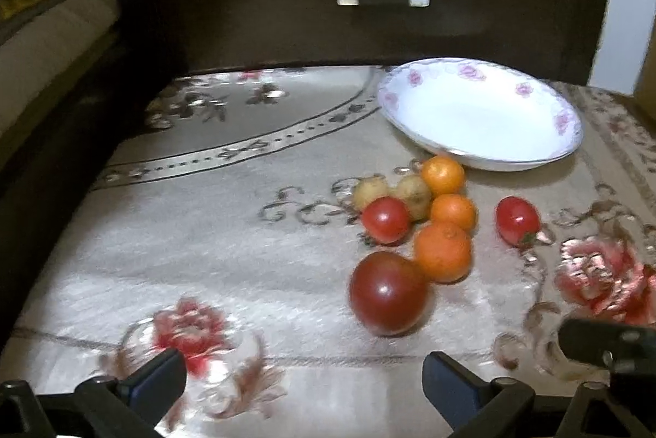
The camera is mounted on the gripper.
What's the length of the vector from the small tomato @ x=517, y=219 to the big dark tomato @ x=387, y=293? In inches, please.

~4.4 in

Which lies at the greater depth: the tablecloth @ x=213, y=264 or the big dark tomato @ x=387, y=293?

The tablecloth

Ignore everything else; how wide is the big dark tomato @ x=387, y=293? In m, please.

~0.041 m

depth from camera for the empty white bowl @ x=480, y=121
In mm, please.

~331 mm

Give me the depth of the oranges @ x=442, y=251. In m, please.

~0.218 m

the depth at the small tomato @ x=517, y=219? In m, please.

~0.233 m

